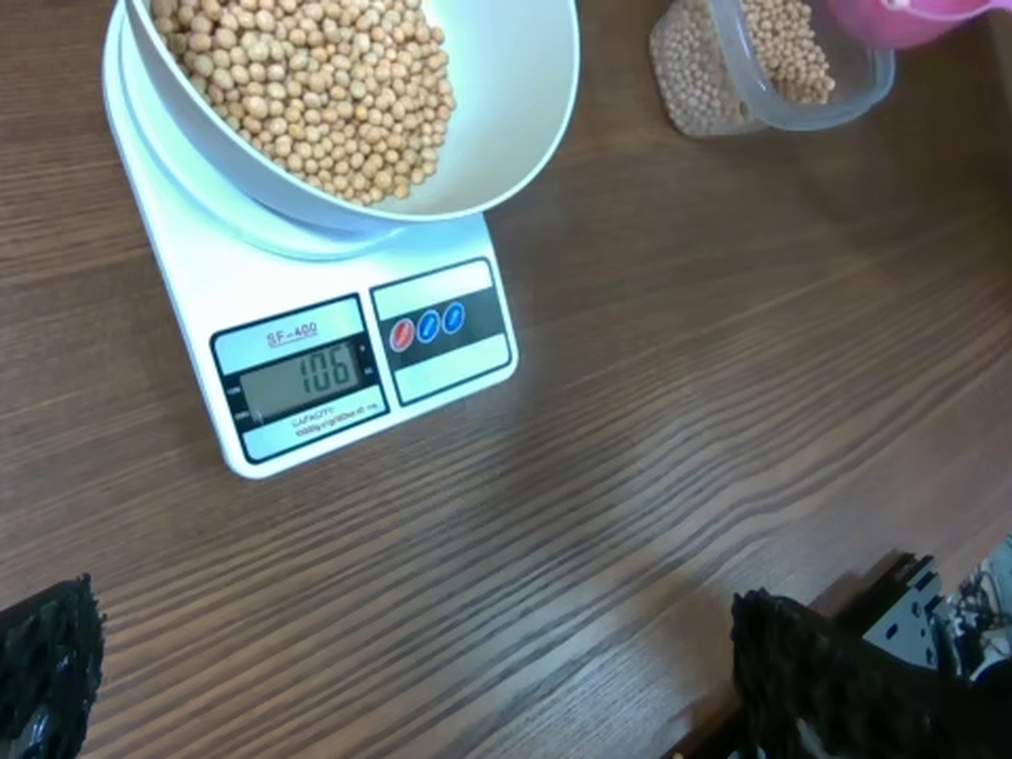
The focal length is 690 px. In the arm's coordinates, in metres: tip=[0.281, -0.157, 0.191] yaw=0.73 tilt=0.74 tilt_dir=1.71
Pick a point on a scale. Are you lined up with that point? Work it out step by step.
Scale: pixel (344, 327)
Spot straight below the gripper: (195, 523)
Error right in the picture ≈ 0.054 m
Error up in the picture ≈ 0.083 m
Picture right, in the arm's axes = (cos(yaw), sin(yaw)) = (cos(0.73), sin(0.73)) = (0.745, 0.667)
Picture up, in the arm's axes = (-sin(yaw), cos(yaw)) = (-0.667, 0.745)
Move = error right * picture right + error up * picture up = 0.054 * (0.745, 0.667) + 0.083 * (-0.667, 0.745) = (-0.015, 0.098) m
Goal = tip + move = (0.281, -0.157) + (-0.015, 0.098) = (0.266, -0.059) m
Distance to move = sqrt((-0.015)^2 + 0.098^2) = 0.099 m
Lined up (within 0.02 m)? 0.099 >= 0.02, so no
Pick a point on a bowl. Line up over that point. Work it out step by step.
Bowl: pixel (513, 45)
Spot straight below the gripper: (195, 523)
Error right in the picture ≈ 0.104 m
Error up in the picture ≈ 0.200 m
Picture right, in the arm's axes = (cos(yaw), sin(yaw)) = (cos(0.73), sin(0.73)) = (0.745, 0.667)
Picture up, in the arm's axes = (-sin(yaw), cos(yaw)) = (-0.667, 0.745)
Move = error right * picture right + error up * picture up = 0.104 * (0.745, 0.667) + 0.200 * (-0.667, 0.745) = (-0.056, 0.218) m
Goal = tip + move = (0.281, -0.157) + (-0.056, 0.218) = (0.225, 0.061) m
Distance to move = sqrt((-0.056)^2 + 0.218^2) = 0.225 m
Lined up before moving (within 0.02 m)? 0.225 >= 0.02, so no
